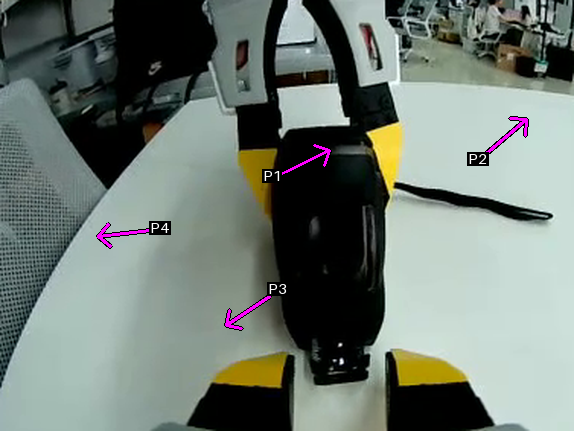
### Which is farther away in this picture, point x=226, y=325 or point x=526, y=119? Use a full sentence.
Checking point x=226, y=325 against point x=526, y=119, the farther from the camera turns out to be point x=526, y=119.

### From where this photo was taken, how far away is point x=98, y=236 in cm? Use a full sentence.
The distance from the camera to point x=98, y=236 is 24.1 cm.

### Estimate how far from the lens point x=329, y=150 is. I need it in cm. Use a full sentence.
Seen from the camera, point x=329, y=150 lies at a depth of 12.6 cm.

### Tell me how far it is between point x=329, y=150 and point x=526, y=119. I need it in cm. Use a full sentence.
Between point x=329, y=150 and point x=526, y=119, the distance is 38.2 cm.

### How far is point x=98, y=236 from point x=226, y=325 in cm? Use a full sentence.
Point x=98, y=236 and point x=226, y=325 sit about 15.3 cm from each other.

